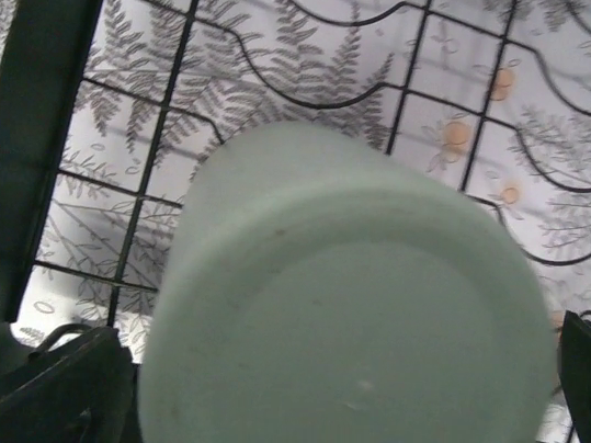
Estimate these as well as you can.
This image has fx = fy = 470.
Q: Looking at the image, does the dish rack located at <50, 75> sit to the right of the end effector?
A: No.
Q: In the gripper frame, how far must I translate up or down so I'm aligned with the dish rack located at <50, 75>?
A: Up by 3.7 centimetres.
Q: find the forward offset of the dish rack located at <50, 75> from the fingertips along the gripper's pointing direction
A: 8.2 centimetres.
